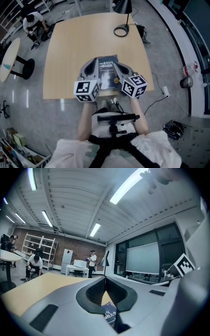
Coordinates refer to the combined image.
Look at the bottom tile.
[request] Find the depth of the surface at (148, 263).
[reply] 153.7 centimetres
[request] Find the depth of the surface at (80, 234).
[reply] 336.1 centimetres
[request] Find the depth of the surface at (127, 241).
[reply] 277.6 centimetres
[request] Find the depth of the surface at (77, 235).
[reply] 356.7 centimetres
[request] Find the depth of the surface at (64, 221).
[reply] 200.5 centimetres
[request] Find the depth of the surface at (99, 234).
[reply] 313.2 centimetres
